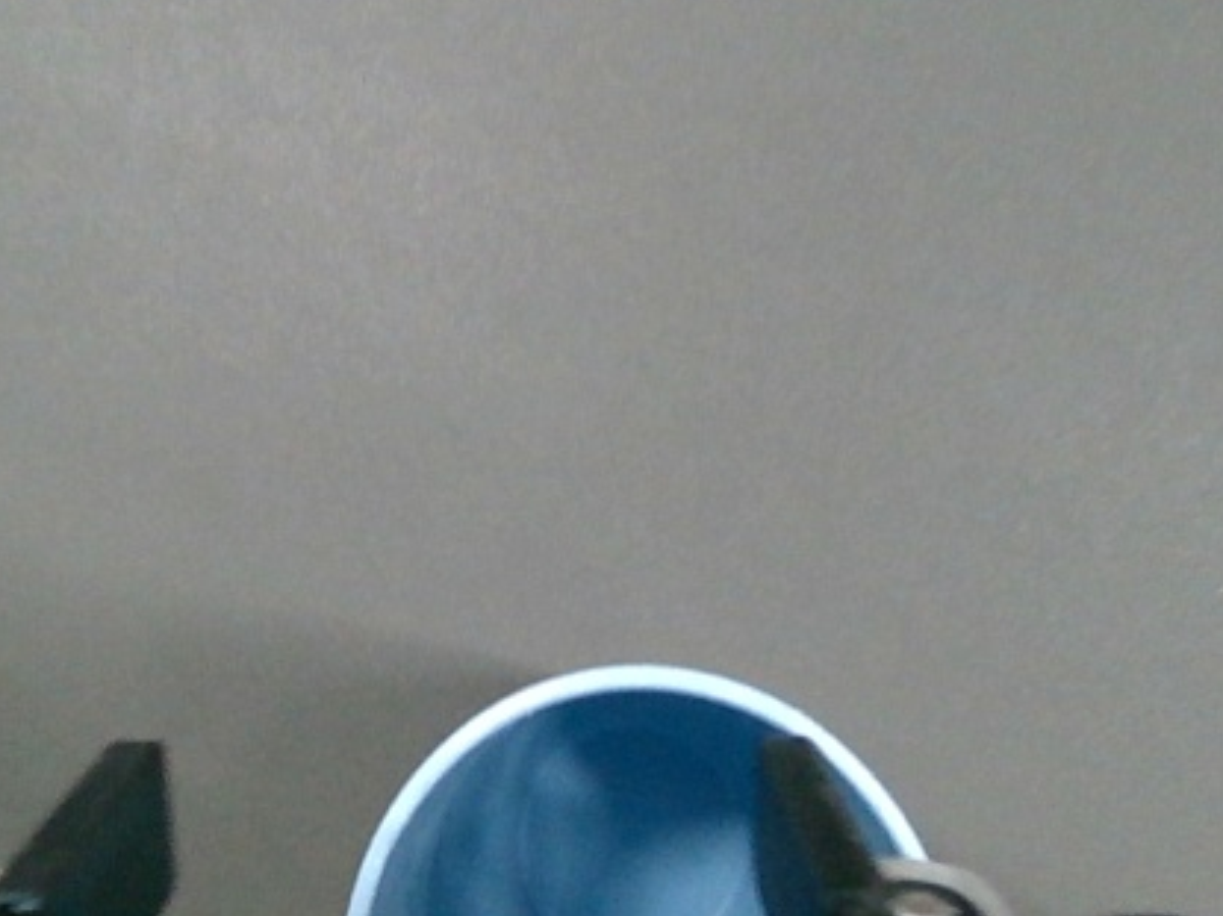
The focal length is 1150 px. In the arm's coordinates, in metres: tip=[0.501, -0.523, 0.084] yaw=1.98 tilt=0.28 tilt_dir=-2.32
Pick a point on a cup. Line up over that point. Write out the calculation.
Cup: pixel (605, 911)
Where the gripper would land: (530, 751)
Gap right in the picture ≈ 0.014 m
Gap up in the picture ≈ -0.033 m
Picture right, in the arm's axes = (cos(yaw), sin(yaw)) = (cos(1.98), sin(1.98)) = (-0.398, 0.917)
Picture up, in the arm's axes = (-sin(yaw), cos(yaw)) = (-0.917, -0.398)
Move = gap right · picture right + gap up · picture up = 0.014 · (-0.398, 0.917) + (-0.033) · (-0.917, -0.398) = (0.025, 0.026) m
Target = tip + move = (0.501, -0.523) + (0.025, 0.026) = (0.526, -0.497) m
Distance to move = √(0.025² + 0.026²) = 0.036 m
Lined up before moving (within 0.02 m)? 0.036 ≥ 0.02, so no
